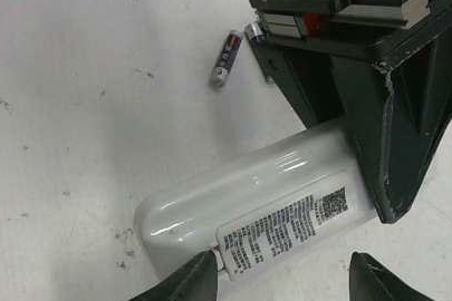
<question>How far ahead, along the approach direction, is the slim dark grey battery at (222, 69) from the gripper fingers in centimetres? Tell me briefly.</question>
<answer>16.7cm forward.</answer>
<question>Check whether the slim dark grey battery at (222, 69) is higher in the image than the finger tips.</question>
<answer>Yes.</answer>
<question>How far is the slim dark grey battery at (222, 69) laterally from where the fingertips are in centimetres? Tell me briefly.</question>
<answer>4.1cm to the left or so.</answer>
